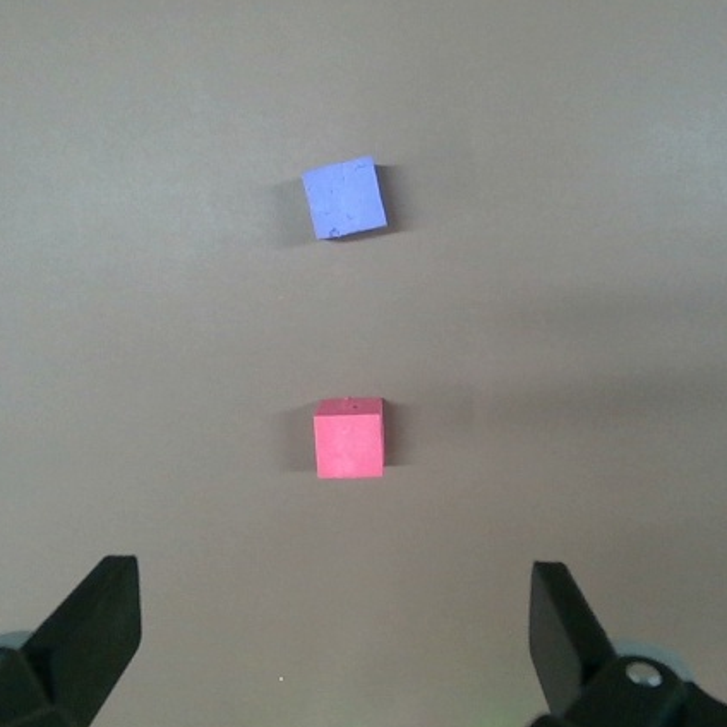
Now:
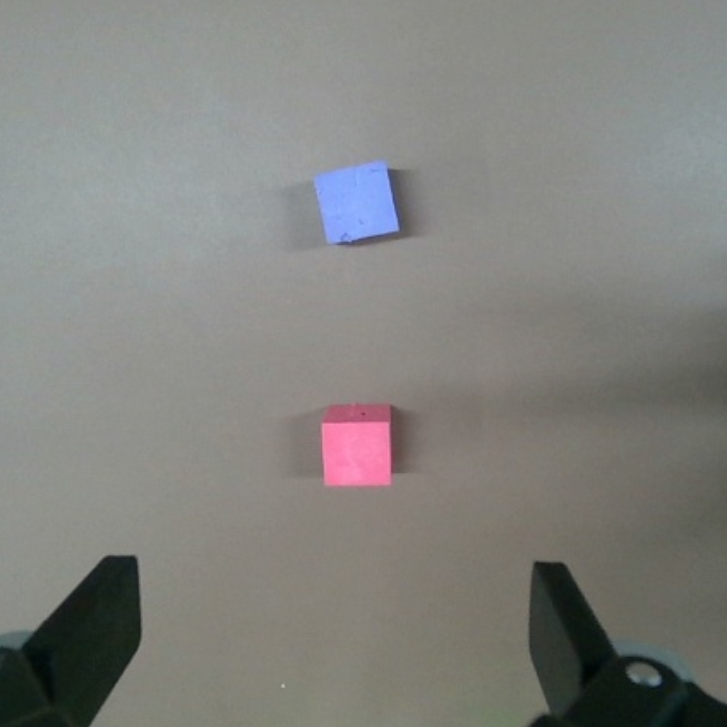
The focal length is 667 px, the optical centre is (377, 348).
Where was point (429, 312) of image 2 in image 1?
[419, 306]
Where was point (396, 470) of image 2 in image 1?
[389, 463]
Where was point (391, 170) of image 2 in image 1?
[378, 166]
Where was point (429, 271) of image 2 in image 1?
[418, 265]
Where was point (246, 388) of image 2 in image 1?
[239, 384]
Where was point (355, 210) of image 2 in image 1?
[344, 205]
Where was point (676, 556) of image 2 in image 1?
[667, 544]
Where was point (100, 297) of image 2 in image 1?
[94, 296]
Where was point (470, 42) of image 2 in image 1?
[454, 39]
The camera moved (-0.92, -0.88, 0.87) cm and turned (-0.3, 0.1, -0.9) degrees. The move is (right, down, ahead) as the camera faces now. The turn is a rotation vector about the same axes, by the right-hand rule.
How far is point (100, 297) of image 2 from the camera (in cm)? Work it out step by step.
Match in image 1: (94, 296)
Lens distortion: small
Without the rotation = (94, 296) rotated by (0.3, -0.1, 0.9) degrees = (93, 288)
Shift in y = 288 - 297 = -9 px, too small to triangulate
Depth by eye ≈ 63.2 cm
